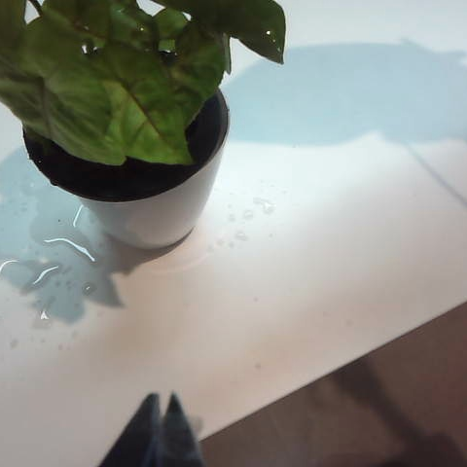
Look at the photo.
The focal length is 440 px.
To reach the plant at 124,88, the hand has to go left.
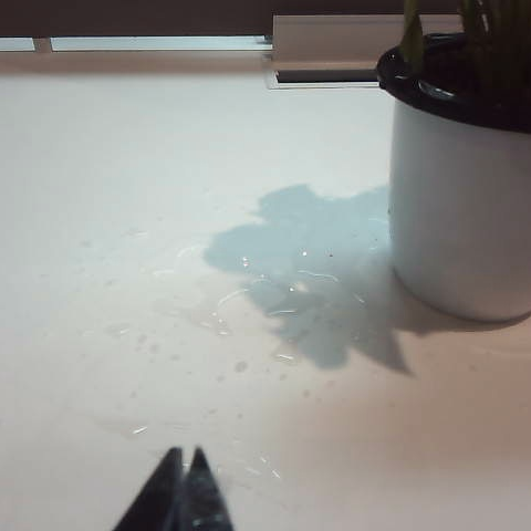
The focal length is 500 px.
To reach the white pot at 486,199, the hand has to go right.
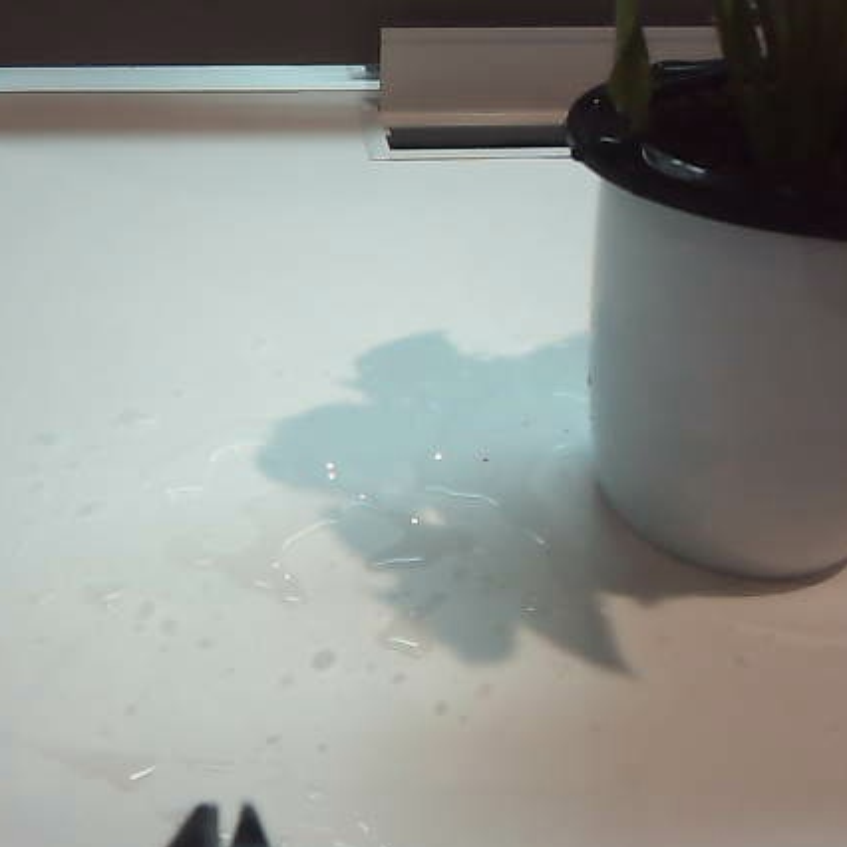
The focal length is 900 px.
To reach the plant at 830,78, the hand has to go right.
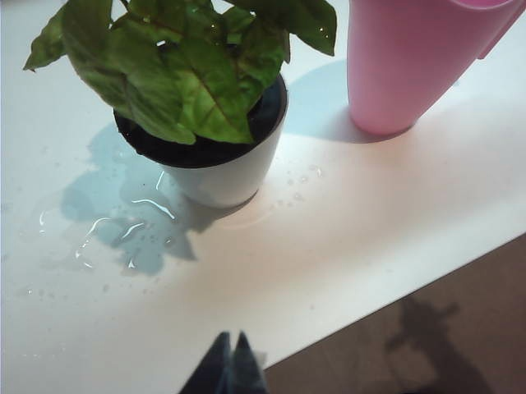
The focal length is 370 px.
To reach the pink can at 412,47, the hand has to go right.
